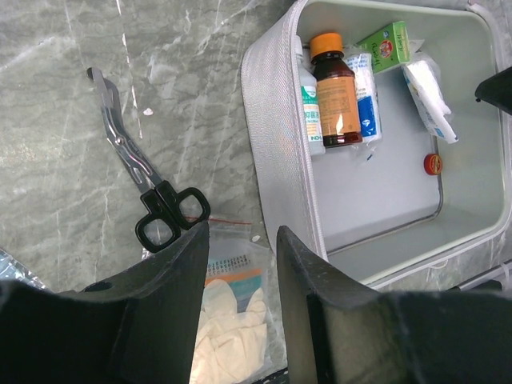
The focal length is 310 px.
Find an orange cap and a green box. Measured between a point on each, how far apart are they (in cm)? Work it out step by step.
Orange cap: pixel (328, 42), depth ≈ 27.3 cm
Green box: pixel (388, 44), depth ≈ 28.6 cm
Offset across the image ≈ 5.9 cm
Depth offset = 28.6 − 27.3 = 1.3 cm
Distance = √(offset across the image² + depth offset²) = √(5.9² + 1.3²) = 6.0 cm
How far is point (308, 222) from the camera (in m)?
0.222
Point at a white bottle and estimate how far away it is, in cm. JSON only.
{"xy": [308, 82], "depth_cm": 24.7}
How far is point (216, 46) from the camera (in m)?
0.271
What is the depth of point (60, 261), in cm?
22.3
